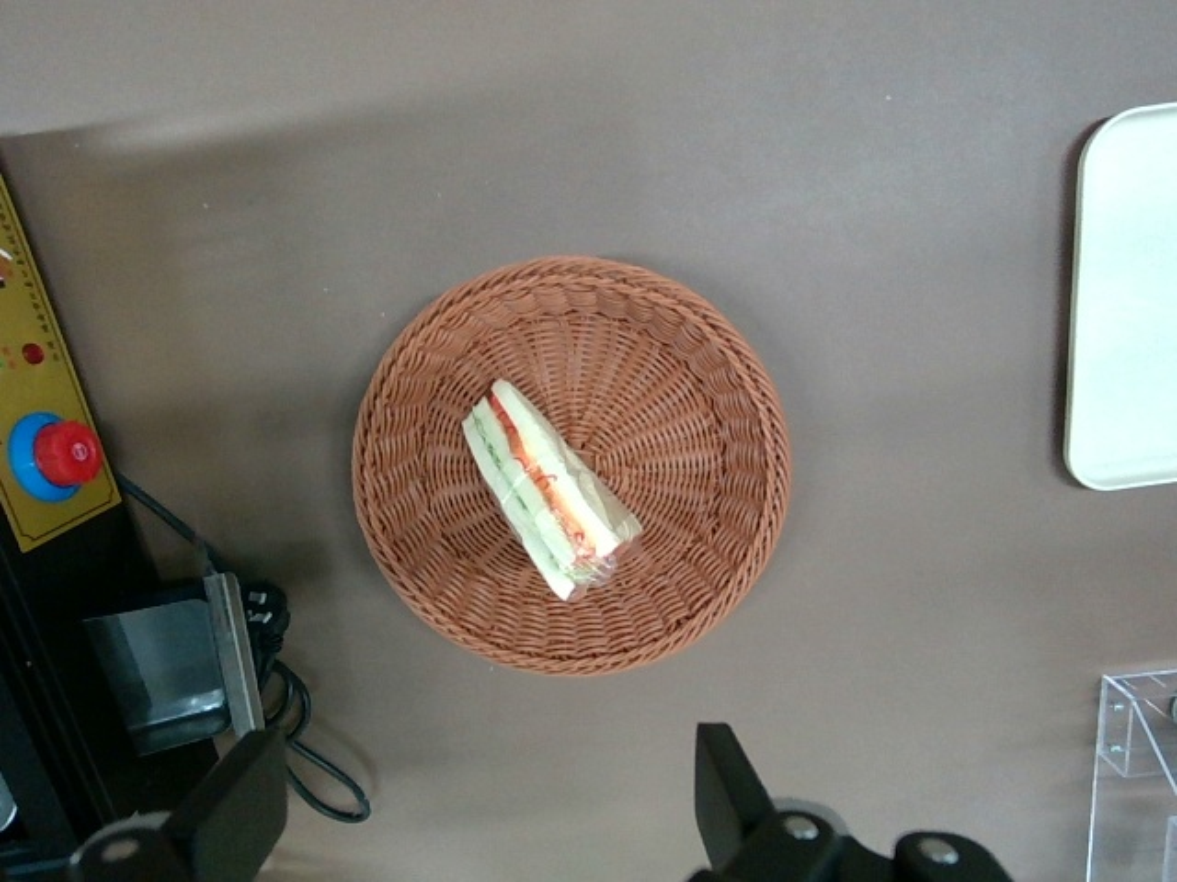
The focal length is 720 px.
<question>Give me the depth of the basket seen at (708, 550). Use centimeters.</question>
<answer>52.1</answer>
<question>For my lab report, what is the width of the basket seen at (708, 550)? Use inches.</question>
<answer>11.5</answer>
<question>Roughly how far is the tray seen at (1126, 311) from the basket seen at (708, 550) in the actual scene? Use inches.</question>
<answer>13.4</answer>
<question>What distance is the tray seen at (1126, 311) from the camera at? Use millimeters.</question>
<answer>503</answer>
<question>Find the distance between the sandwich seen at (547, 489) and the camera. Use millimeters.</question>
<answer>441</answer>
